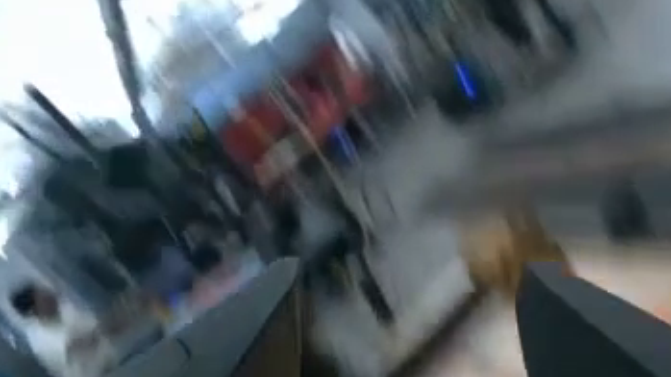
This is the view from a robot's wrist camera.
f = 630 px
how far behind point 593,137, depth-wise, is point 573,58? Round it. Answer: 1.5 m
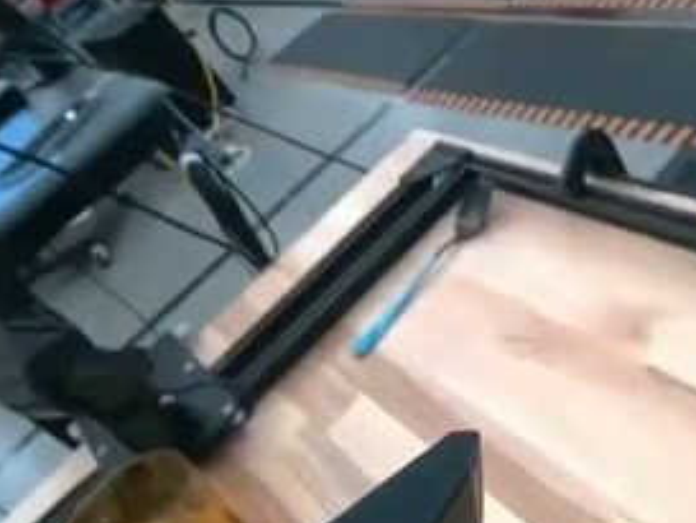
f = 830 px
how far behind point 590,348, depth-wise, is point 493,82? Round it. Answer: 2.7 m
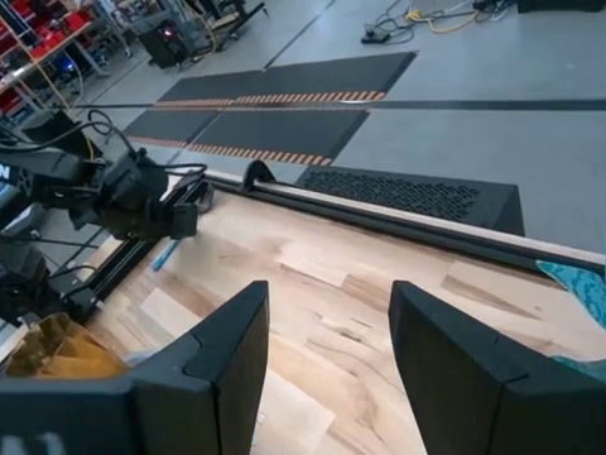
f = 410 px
how far behind point 544,161, depth-wise, is point 32,36? Round it. Answer: 3.5 m
